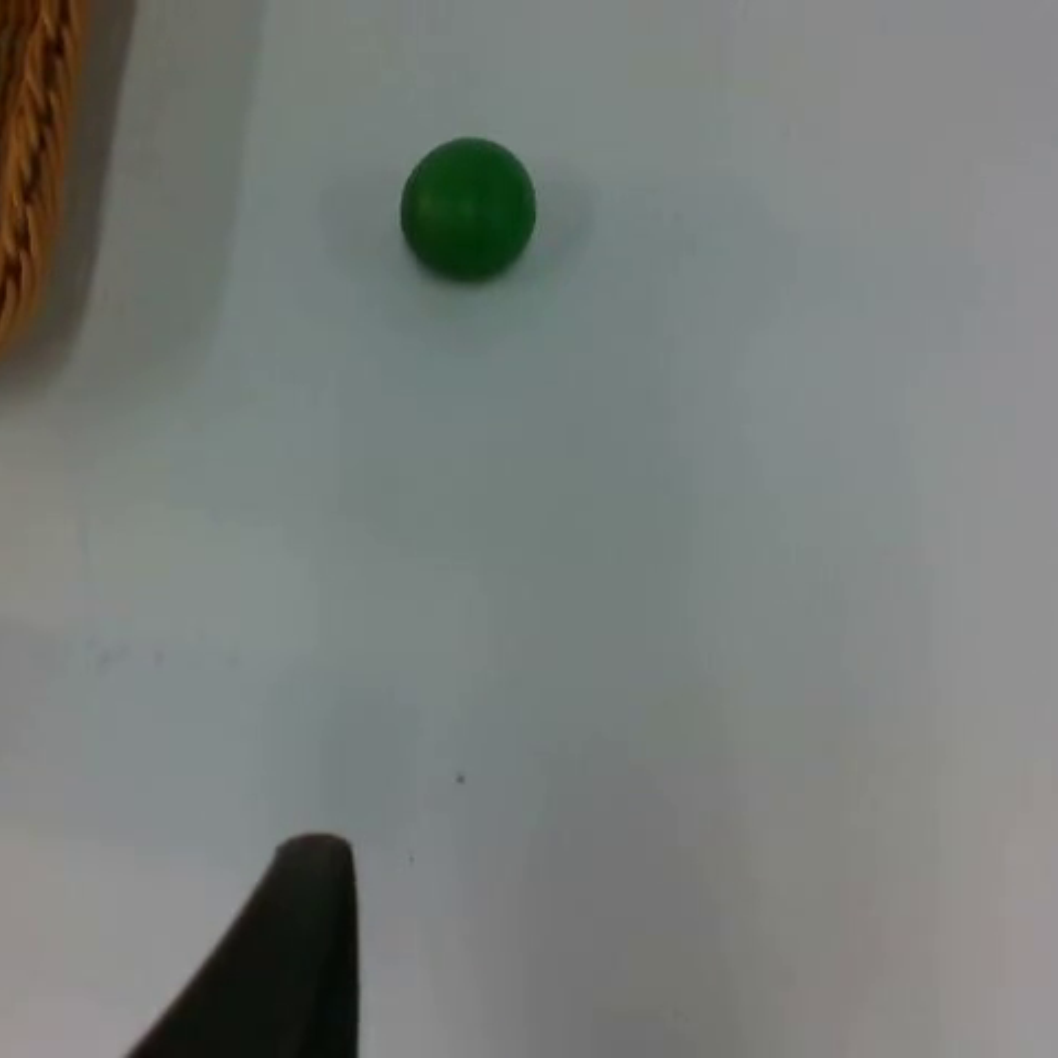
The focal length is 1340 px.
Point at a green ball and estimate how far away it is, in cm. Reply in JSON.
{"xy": [468, 197], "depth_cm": 42.2}
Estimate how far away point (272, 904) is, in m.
0.102
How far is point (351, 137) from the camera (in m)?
0.480
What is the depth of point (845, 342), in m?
0.442
